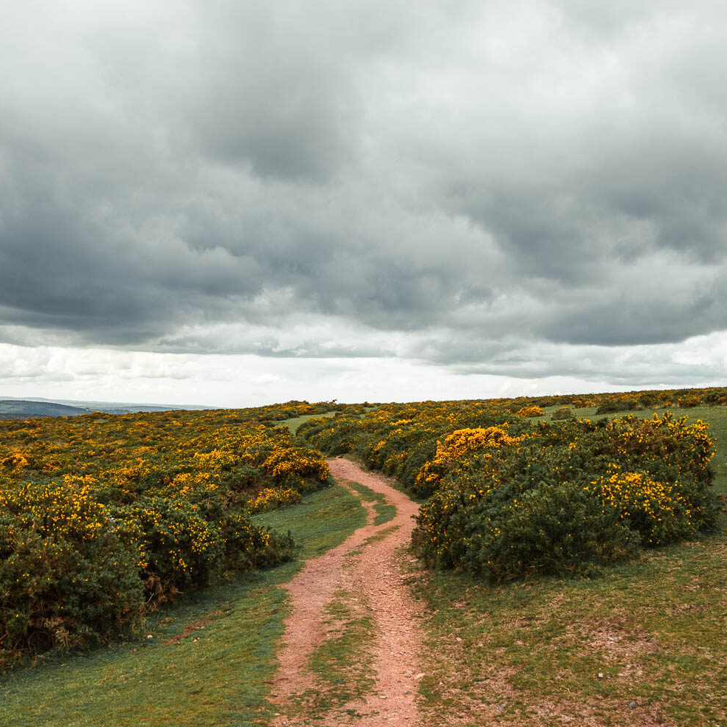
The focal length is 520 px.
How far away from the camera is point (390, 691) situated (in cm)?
762

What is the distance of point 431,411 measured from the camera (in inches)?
2058

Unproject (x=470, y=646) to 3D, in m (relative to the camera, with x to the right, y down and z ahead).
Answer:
(1.82, 4.81, 8.86)

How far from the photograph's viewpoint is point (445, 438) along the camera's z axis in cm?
2593

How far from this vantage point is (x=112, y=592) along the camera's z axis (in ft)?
32.7

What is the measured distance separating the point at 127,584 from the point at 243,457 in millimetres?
20492

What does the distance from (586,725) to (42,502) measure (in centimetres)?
1114

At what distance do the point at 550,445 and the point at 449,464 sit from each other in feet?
21.2

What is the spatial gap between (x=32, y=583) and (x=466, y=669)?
24.5 feet

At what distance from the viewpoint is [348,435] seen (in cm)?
4327

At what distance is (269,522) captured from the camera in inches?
899

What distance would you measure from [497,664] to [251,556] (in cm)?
891

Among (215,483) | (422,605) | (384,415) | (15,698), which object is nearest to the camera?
(15,698)

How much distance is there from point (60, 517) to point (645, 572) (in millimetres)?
11664

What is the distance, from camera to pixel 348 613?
442 inches

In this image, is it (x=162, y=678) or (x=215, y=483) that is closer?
(x=162, y=678)

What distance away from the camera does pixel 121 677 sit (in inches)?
327

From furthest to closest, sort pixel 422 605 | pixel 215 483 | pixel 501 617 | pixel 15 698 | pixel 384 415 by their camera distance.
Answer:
pixel 384 415 > pixel 215 483 > pixel 422 605 > pixel 501 617 > pixel 15 698

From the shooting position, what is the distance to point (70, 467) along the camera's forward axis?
1299 inches

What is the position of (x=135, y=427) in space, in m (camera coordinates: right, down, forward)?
(-25.63, 7.31, 58.65)

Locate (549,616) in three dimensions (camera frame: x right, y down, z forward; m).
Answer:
(3.23, 4.41, 9.06)

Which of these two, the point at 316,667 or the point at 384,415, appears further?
the point at 384,415

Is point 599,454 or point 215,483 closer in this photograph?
point 599,454
